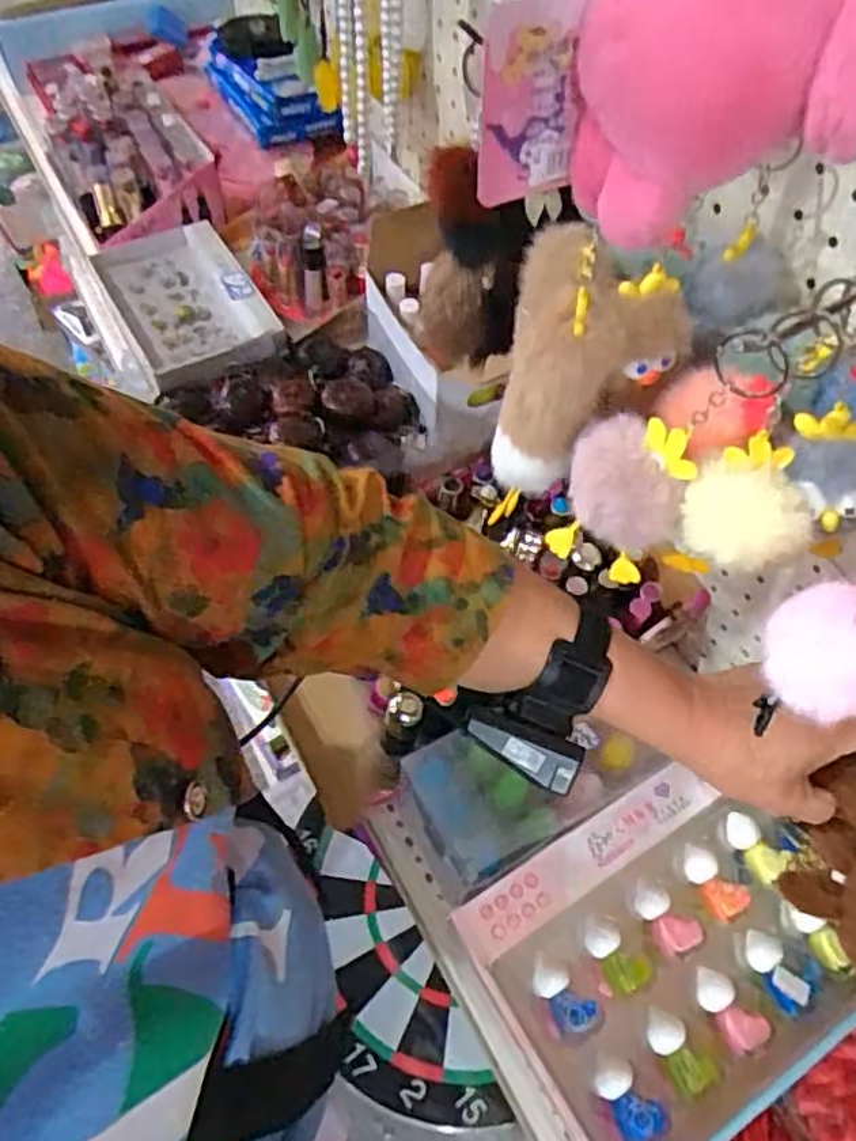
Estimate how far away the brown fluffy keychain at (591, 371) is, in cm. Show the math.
Edge pixels: (583, 222), (536, 495)
Real size ≈ 14.6 cm
Apparent size = √((583 − 536)² + (495 − 222)²) = 277 px
Focal length ≈ 770 px
Distance from the camera = focal length × real size ÷ apparent size = 770 × 14.6 ÷ 277 = 40.6 cm
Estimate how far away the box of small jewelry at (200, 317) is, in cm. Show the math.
Edge pixels: (141, 237), (216, 377)
Real size ≈ 14.9 cm
Apparent size = √((216 − 141)² + (377 − 237)²) = 159 px
Distance from the camera = focal length × real size ÷ apparent size = 770 × 14.9 ÷ 159 = 72.2 cm
